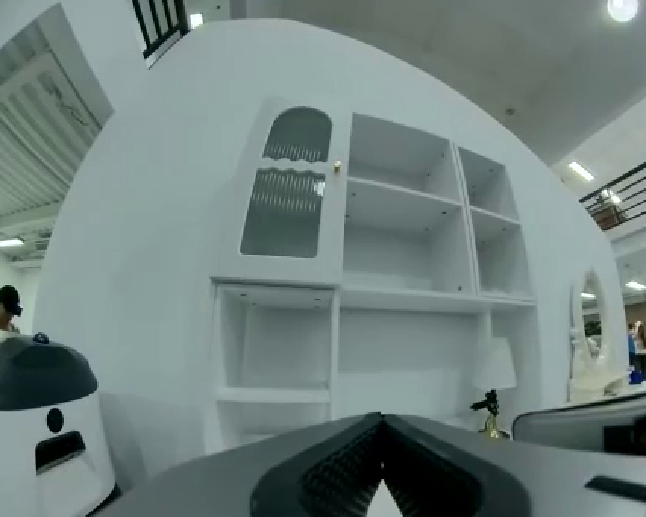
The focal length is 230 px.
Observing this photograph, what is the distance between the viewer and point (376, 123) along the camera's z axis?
2.523 ft

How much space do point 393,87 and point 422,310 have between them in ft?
4.635

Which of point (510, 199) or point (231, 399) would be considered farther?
point (510, 199)

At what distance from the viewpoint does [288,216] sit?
575 millimetres

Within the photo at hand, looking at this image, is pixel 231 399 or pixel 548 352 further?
pixel 548 352

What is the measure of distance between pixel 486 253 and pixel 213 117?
1.425 metres

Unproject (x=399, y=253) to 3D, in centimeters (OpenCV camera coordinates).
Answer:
(28.3, -2.2, 82.5)

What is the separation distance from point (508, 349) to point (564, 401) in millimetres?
765

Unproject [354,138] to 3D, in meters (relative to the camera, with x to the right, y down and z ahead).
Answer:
(0.102, -0.461, 0.847)

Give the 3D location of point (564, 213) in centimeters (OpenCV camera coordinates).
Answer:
(169.8, -42.9, 109.7)

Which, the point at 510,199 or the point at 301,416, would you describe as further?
the point at 510,199

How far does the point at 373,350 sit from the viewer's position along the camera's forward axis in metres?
0.698

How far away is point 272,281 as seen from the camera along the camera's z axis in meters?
0.511

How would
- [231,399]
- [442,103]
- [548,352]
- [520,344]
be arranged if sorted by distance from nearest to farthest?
[231,399], [520,344], [548,352], [442,103]

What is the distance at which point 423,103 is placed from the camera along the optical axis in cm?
126.1

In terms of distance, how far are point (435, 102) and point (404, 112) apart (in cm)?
36.1

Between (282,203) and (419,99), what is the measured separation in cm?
132.2

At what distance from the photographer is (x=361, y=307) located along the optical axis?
0.709 metres

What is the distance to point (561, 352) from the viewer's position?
70.9 cm

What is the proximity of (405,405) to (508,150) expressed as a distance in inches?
68.31

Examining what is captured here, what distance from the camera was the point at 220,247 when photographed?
0.529 metres

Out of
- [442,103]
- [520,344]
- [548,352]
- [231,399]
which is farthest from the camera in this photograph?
[442,103]

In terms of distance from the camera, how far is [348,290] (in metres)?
0.533
